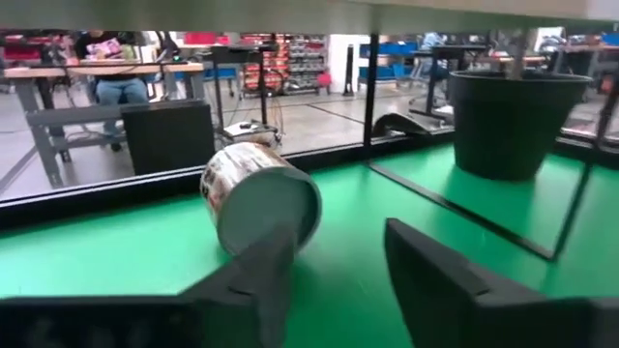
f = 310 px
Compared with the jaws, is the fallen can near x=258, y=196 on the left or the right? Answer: I'd say left.
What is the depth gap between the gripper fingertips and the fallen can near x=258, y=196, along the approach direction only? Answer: It's 0.070 metres.
